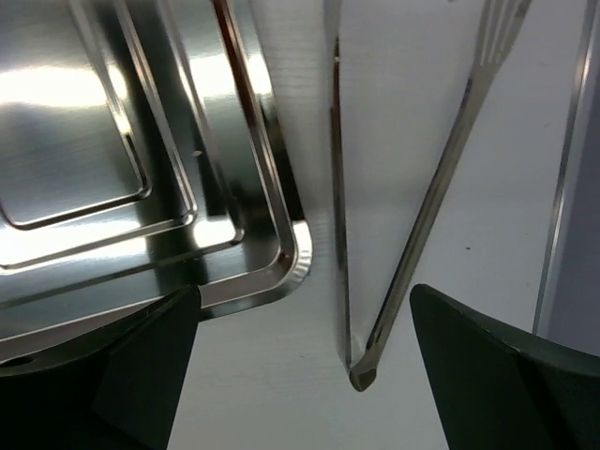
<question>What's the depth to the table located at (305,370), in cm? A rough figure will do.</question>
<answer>27 cm.</answer>
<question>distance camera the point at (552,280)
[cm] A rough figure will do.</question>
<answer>27 cm.</answer>
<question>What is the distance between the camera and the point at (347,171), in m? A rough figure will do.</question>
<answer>0.23 m.</answer>
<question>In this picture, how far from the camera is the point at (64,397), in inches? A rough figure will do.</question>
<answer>3 in.</answer>
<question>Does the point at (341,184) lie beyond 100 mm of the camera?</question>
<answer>Yes.</answer>
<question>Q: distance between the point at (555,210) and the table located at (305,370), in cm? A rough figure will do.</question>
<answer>21 cm.</answer>
